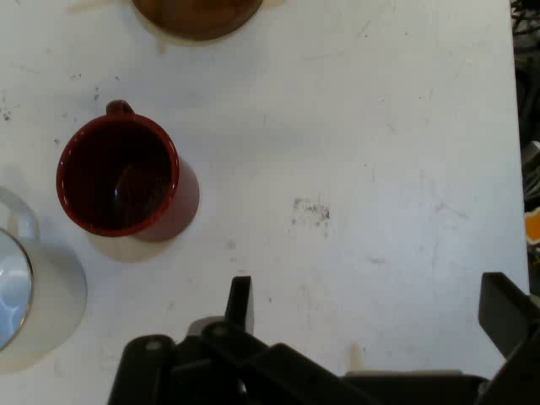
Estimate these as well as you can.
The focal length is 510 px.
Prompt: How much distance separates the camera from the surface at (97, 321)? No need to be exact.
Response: 471 millimeters.

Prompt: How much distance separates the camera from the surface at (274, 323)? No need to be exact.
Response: 450 millimeters.

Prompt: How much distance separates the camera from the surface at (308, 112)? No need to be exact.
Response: 485 millimeters.

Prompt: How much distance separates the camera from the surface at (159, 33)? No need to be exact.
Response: 522 millimeters.

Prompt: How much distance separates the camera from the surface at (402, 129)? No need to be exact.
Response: 469 millimeters.

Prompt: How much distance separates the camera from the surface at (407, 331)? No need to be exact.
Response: 435 millimeters.

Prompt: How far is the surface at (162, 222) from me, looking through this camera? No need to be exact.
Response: 445 millimeters.

